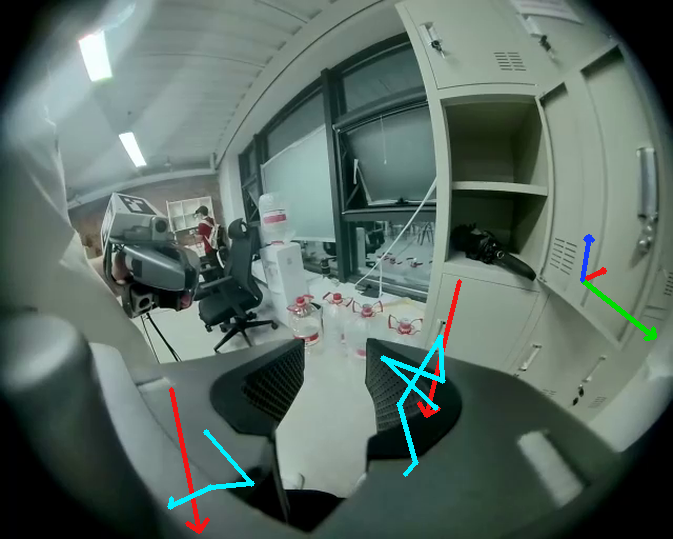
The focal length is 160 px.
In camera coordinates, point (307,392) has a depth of 3.0 feet.
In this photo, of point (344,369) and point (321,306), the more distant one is point (321,306).
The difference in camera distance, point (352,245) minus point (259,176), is -2.5 feet.
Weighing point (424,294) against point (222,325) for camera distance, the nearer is point (424,294).
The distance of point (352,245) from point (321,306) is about 2.4 feet.
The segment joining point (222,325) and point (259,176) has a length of 7.9 feet.
